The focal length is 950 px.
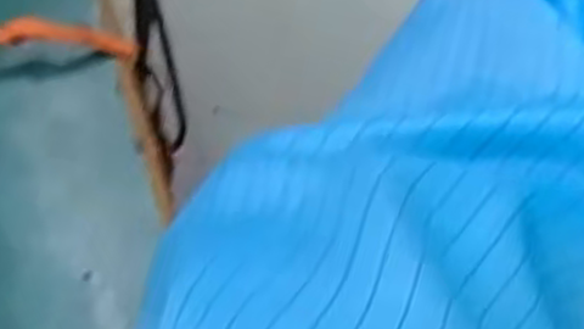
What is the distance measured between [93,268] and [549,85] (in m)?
0.13

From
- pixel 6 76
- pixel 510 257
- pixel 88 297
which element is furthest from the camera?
pixel 6 76

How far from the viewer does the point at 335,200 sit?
16.6cm

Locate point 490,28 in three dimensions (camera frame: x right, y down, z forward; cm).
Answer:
(4.7, -3.2, 22.9)

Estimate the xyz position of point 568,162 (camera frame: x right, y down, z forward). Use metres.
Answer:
(0.056, 0.000, 0.198)

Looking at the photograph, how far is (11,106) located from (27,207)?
0.105 ft

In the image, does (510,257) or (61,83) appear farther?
(61,83)

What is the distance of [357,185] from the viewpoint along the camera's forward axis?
0.553ft

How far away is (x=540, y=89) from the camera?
0.21 metres

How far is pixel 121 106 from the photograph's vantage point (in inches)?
10.79

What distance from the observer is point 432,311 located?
0.14m

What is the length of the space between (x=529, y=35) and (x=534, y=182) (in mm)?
38

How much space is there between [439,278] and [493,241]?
2.0cm

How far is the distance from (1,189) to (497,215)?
153mm

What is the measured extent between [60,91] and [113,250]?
52mm

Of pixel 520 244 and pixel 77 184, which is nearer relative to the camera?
pixel 520 244

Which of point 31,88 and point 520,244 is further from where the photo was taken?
point 31,88

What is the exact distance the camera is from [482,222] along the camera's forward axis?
16.6 centimetres

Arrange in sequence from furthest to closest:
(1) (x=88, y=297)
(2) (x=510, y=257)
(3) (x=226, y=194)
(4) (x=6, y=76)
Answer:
(4) (x=6, y=76) > (1) (x=88, y=297) > (3) (x=226, y=194) > (2) (x=510, y=257)

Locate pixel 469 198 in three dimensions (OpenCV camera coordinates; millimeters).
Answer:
(31, 6, 169)

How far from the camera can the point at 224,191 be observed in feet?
0.62

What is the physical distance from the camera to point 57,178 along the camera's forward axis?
0.27m

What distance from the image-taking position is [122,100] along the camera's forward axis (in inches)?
10.82
